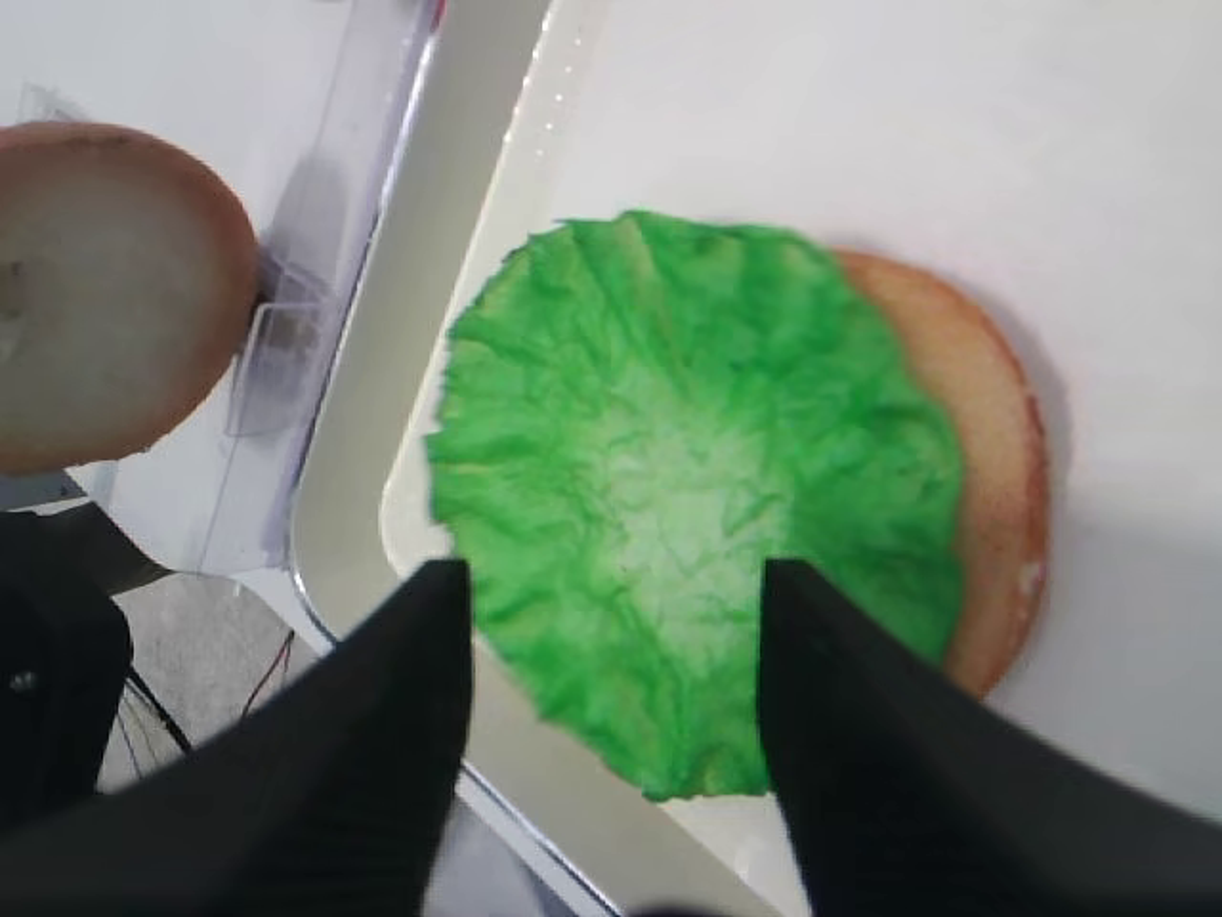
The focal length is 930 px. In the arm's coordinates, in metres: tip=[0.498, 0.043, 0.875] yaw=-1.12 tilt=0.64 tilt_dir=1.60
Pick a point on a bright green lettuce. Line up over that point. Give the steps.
Bright green lettuce: pixel (676, 409)
Going straight down, the gripper lands at: (802, 527)
Gap right in the picture ≈ -0.029 m
Gap up in the picture ≈ 0.021 m
Picture right, in the arm's axes = (cos(yaw), sin(yaw)) = (cos(-1.12), sin(-1.12)) = (0.436, -0.900)
Picture up, in the arm's axes = (-sin(yaw), cos(yaw)) = (0.900, 0.436)
Move = gap right × picture right + gap up × picture up = -0.029 × (0.436, -0.900) + 0.021 × (0.900, 0.436) = (0.006, 0.035) m
New position = tip + move = (0.498, 0.043) + (0.006, 0.035) = (0.504, 0.078) m
Length of the move = √(0.006² + 0.035²) = 0.036 m
Lined up to begin with (within 0.02 m)? 0.036 ≥ 0.02, so no
